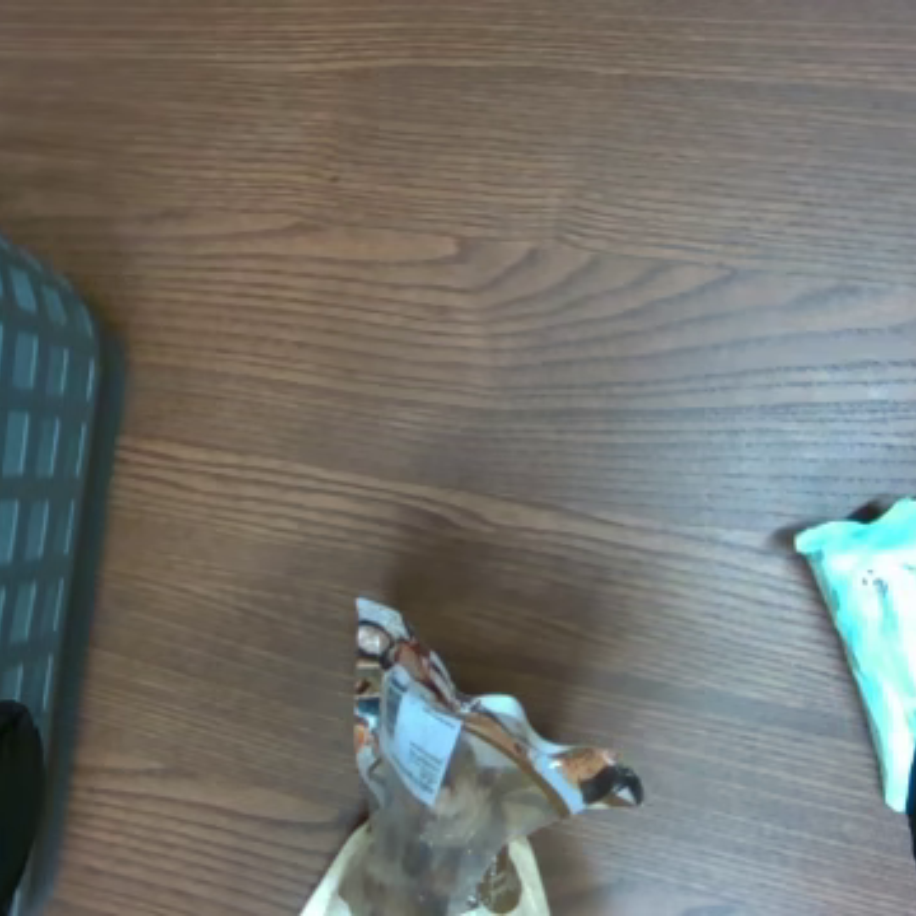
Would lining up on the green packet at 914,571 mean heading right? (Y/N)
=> Y
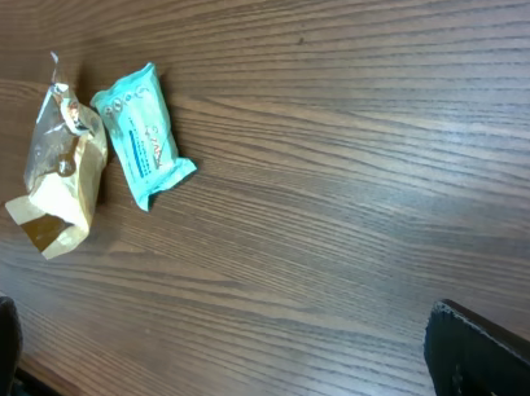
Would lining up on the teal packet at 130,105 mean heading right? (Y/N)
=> N
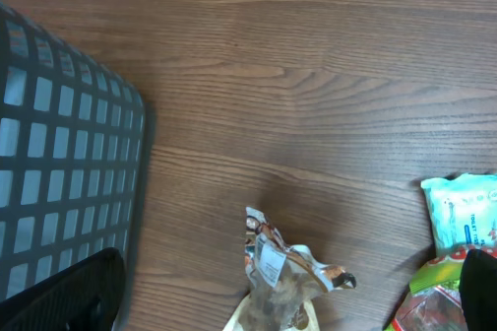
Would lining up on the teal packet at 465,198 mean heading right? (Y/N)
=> Y
